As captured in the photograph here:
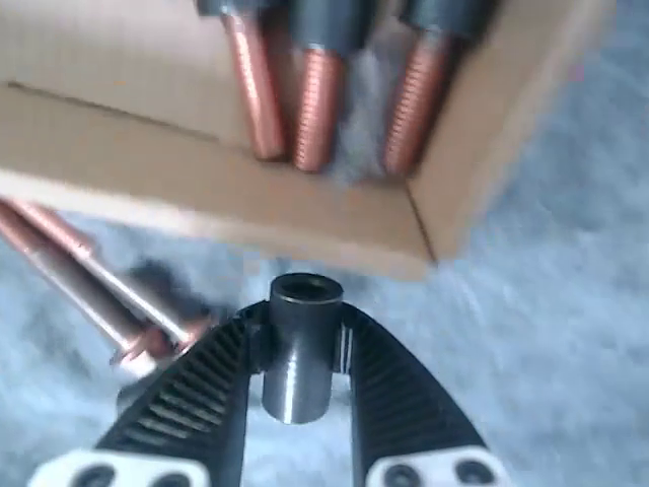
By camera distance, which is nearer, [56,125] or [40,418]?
[56,125]

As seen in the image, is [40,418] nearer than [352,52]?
No

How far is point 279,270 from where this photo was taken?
139mm

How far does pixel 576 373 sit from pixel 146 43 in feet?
0.545

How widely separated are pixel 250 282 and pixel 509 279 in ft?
0.261

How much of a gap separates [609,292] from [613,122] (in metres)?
0.054

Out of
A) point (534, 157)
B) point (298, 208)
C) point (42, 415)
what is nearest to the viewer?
point (298, 208)

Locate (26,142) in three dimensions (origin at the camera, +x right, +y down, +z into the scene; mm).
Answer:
(-63, -21, 93)

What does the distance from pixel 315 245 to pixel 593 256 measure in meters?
0.093

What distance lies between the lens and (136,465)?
7.4 cm

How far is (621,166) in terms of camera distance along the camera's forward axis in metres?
0.124

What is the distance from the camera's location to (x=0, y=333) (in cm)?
15.1

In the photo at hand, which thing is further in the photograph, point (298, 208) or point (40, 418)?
point (40, 418)

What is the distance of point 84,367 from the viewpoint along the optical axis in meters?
0.157

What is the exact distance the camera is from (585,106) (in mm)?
116

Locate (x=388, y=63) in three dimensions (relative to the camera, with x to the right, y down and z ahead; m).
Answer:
(0.013, -0.043, 0.110)

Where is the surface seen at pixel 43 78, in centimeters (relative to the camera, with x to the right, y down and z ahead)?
(-7.3, -4.2, 11.5)

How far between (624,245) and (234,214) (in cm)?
11.4

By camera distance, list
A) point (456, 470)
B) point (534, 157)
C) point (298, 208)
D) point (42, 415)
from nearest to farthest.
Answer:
point (456, 470), point (298, 208), point (534, 157), point (42, 415)

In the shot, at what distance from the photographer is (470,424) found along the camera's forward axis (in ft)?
0.282

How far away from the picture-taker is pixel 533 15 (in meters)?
0.080

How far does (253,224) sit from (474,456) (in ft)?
0.188

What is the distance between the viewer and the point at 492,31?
0.094 meters
